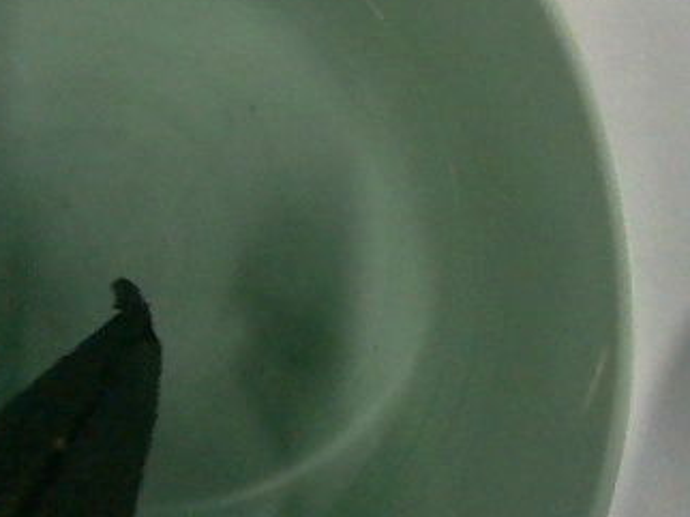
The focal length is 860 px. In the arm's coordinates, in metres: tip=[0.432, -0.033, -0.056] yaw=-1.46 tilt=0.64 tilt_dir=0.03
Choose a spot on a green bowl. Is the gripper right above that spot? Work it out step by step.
Green bowl: at (129, 146)
Where the gripper would land: (472, 326)
Offset right in the picture ≈ -0.046 m
Offset up in the picture ≈ 0.022 m
Picture right, in the arm's axes = (cos(yaw), sin(yaw)) = (cos(-1.46), sin(-1.46)) = (0.111, -0.994)
Picture up, in the arm's axes = (-sin(yaw), cos(yaw)) = (0.994, 0.111)
Move = offset right × picture right + offset up × picture up = -0.046 × (0.111, -0.994) + 0.022 × (0.994, 0.111) = (0.017, 0.048) m
Target = tip + move = (0.432, -0.033) + (0.017, 0.048) = (0.449, 0.015) m
Distance to move = √(0.017² + 0.048²) = 0.051 m
Lined up (within 0.02 m)? 0.051 ≥ 0.02, so no
